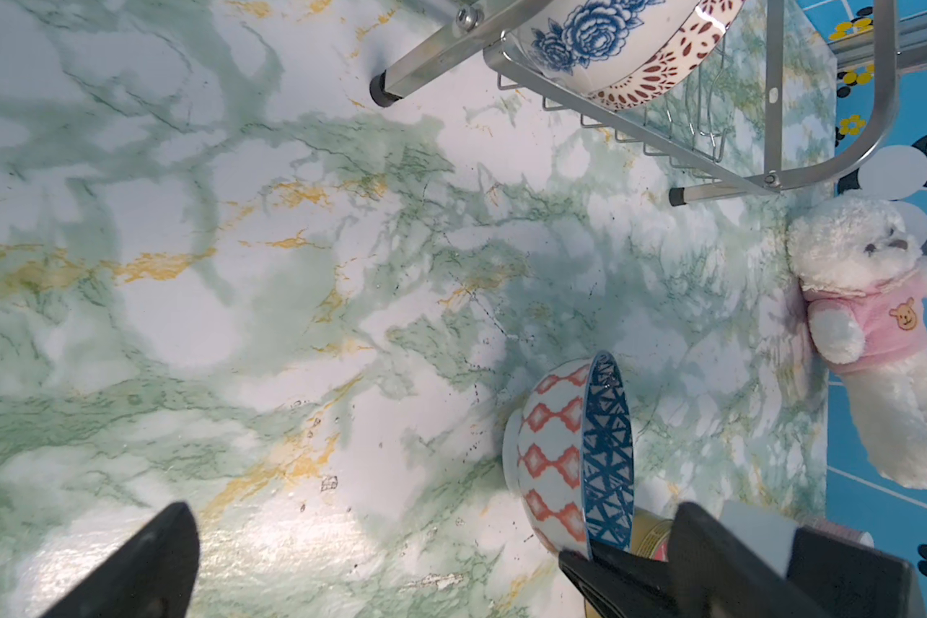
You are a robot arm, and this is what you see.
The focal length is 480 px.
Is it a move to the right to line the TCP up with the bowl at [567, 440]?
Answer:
yes
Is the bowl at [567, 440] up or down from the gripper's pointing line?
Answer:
down
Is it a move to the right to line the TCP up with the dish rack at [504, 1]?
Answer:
yes
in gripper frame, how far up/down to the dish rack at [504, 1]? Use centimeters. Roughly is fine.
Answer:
up by 8cm
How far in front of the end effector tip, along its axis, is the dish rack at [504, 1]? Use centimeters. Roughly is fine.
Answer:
14cm
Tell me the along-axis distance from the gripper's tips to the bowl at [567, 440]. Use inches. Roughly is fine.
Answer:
4in
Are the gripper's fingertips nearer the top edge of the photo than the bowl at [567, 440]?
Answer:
no
